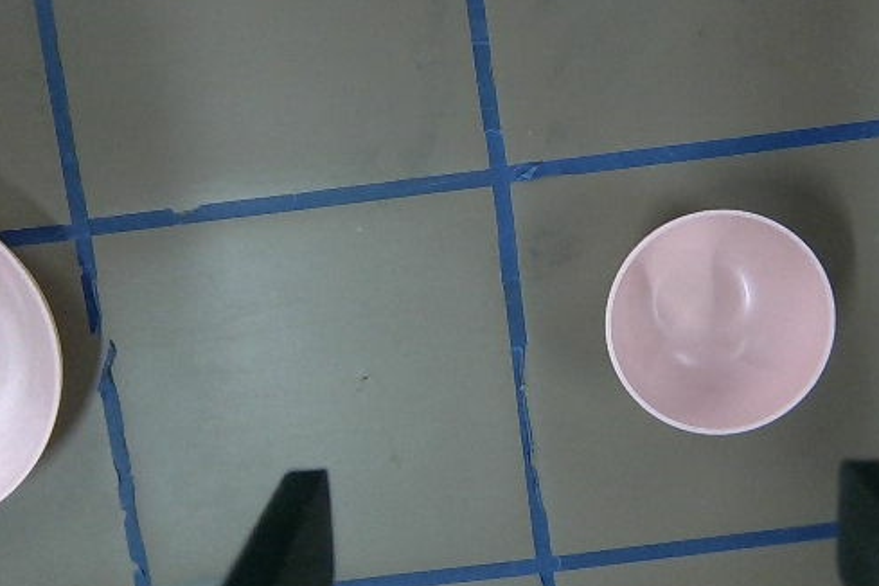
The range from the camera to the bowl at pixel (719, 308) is 19.1 in.
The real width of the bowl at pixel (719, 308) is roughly 4.8 in.
